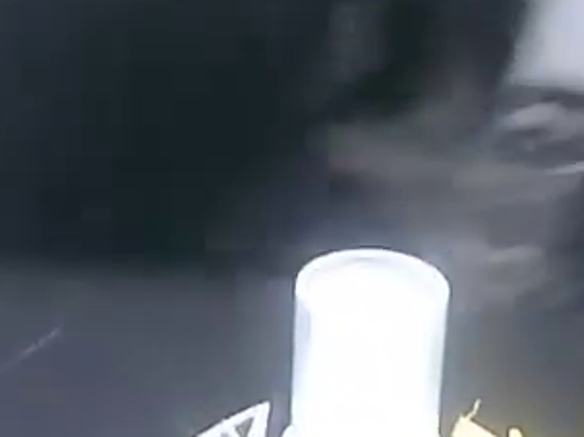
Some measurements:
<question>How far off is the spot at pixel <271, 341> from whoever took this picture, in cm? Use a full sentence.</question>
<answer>From the viewpoint of this photo, the spot at pixel <271, 341> is 55.3 centimeters away.</answer>
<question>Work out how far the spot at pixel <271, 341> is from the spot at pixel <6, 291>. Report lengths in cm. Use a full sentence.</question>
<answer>The distance of the spot at pixel <271, 341> from the spot at pixel <6, 291> is about 17.0 centimeters.</answer>
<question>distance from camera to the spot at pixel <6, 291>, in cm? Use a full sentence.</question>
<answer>Measured from the camera, the spot at pixel <6, 291> is 57.2 centimeters away.</answer>
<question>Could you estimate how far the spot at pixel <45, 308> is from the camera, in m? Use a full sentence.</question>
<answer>The z-distance from the camera to the spot at pixel <45, 308> is 0.563 meters.</answer>
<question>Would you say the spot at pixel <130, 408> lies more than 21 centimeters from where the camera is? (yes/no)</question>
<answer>yes</answer>
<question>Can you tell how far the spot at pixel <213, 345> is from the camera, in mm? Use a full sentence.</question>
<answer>Along the camera's viewing axis, the spot at pixel <213, 345> is 548 millimeters out.</answer>
